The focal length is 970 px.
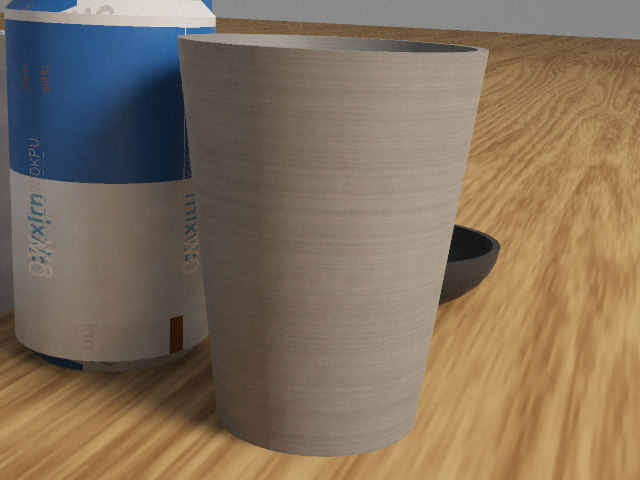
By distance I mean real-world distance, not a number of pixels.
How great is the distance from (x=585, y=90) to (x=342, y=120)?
1.371m

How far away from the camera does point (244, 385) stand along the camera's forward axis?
10.62 inches

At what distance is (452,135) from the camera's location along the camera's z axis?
0.252 metres

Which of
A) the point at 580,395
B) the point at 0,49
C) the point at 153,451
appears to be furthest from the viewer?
the point at 0,49

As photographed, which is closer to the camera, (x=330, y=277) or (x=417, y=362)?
(x=330, y=277)

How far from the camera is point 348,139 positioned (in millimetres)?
238

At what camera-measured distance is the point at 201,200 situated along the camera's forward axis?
0.265 meters

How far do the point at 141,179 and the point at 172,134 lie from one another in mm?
17

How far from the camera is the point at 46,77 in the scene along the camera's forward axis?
0.970 ft

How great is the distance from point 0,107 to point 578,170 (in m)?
0.518

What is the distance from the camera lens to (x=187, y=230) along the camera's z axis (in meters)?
0.319

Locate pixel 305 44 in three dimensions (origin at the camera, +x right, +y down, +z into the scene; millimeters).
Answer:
(-5, -62, 310)

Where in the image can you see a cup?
(324, 226)

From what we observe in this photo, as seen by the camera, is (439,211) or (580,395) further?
(580,395)

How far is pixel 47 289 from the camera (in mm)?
312

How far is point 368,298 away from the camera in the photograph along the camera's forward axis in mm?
254

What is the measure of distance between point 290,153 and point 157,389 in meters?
0.108

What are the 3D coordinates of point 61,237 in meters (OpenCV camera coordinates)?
(-0.081, -0.001, 0.306)
